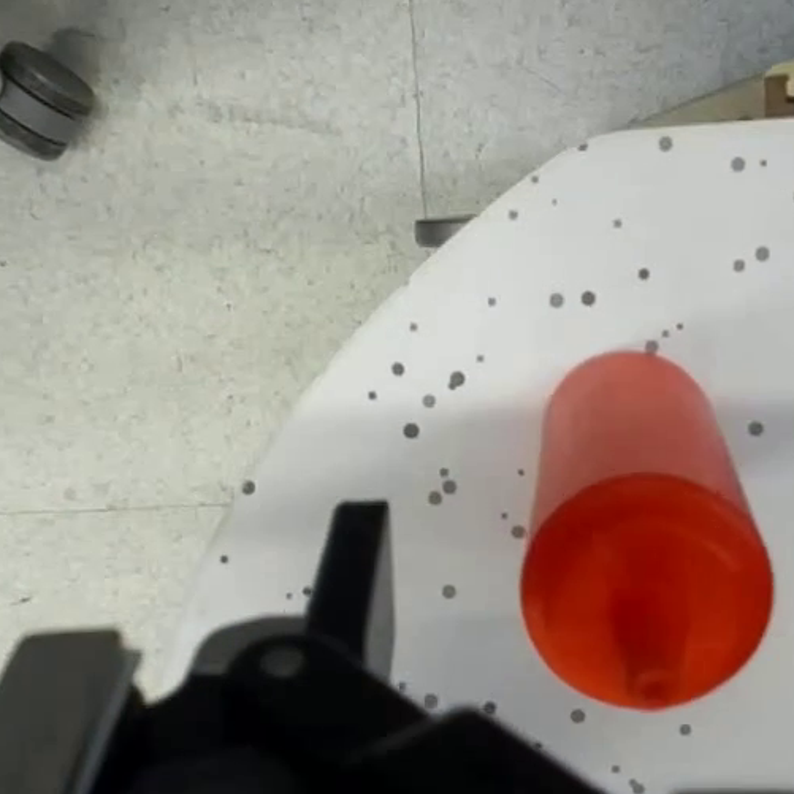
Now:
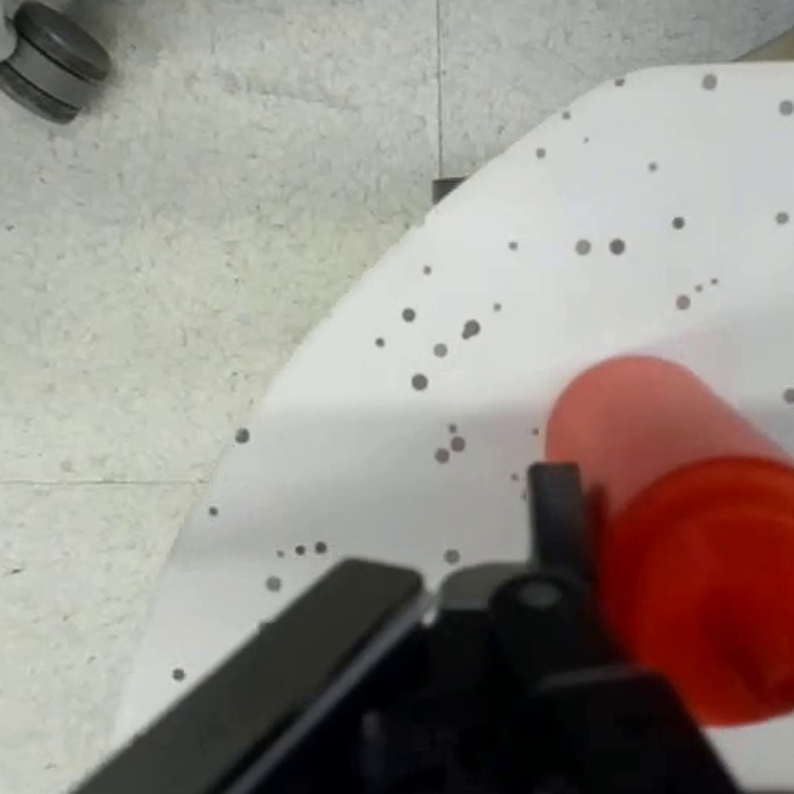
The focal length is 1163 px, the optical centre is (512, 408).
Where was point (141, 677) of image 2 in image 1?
hidden
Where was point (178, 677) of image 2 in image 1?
hidden
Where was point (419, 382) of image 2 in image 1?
[410, 431]
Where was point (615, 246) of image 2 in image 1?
[586, 298]
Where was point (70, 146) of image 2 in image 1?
[59, 181]
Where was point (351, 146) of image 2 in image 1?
[334, 170]
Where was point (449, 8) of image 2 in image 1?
[424, 31]
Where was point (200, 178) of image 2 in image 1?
[188, 207]
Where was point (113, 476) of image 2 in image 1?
[115, 502]
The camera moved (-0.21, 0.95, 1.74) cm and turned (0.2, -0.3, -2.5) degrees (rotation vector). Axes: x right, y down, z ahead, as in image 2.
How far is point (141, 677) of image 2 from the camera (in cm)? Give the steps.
In image 1: hidden, so can't triangulate
Depth ≈ 23.9 cm
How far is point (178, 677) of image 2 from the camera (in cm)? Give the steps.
In image 1: hidden, so can't triangulate
Depth ≈ 24.0 cm
